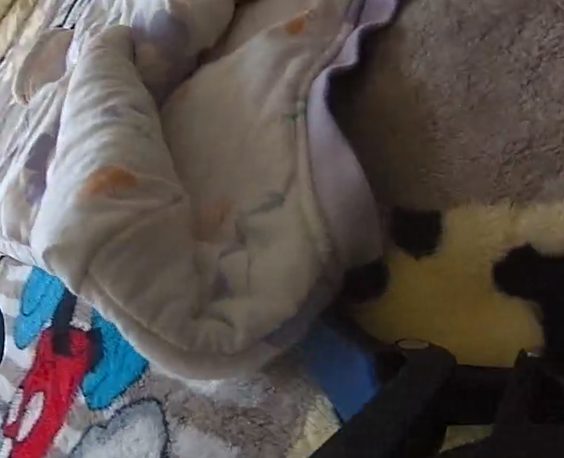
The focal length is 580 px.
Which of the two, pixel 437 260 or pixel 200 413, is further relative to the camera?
pixel 200 413

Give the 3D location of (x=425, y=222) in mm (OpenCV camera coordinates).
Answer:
(34, -1, 134)

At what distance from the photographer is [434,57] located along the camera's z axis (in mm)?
148

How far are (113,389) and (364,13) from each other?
152mm

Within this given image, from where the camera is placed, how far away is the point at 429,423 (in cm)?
8.4

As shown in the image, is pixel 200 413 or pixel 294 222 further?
pixel 200 413

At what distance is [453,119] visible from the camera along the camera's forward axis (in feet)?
0.45

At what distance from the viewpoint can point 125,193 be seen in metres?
0.13

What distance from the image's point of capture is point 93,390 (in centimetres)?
20.4

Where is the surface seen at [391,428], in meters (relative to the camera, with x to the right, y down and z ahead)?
(0.016, 0.027, 0.077)

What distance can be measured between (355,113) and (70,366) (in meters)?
0.15

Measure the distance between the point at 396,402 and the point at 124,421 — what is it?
12.5cm

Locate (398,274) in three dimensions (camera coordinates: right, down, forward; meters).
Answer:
(0.027, 0.011, 0.133)

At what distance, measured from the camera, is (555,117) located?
0.12m

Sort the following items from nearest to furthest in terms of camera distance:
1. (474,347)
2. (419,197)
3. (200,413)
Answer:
(474,347)
(419,197)
(200,413)

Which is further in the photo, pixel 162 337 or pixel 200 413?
pixel 200 413

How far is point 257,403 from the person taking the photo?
0.475ft

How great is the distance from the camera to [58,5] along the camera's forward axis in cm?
65.3

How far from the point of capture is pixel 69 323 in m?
0.24

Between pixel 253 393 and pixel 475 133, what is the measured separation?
8.4 cm

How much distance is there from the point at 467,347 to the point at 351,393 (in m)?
0.03

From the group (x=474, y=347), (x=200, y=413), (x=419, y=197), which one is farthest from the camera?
(x=200, y=413)

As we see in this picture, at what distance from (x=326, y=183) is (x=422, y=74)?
4.5 cm
